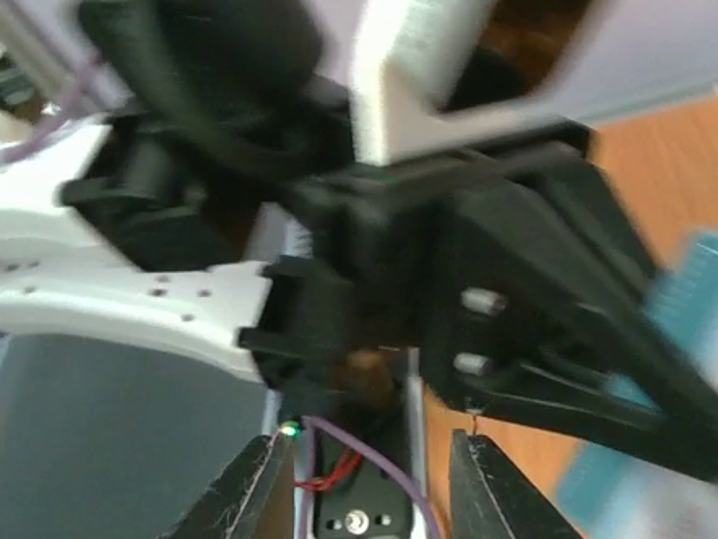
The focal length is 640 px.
[request] Distance from camera: which is greater, the surface at (147,44) or the surface at (10,518)?
[reply] The surface at (10,518) is the more distant one.
[request] Need to know how much deeper the surface at (416,208) is than the surface at (717,254).
[reply] By about 33mm.
[request] At what distance from the camera does the surface at (372,294) appear?
[reply] 168mm from the camera.
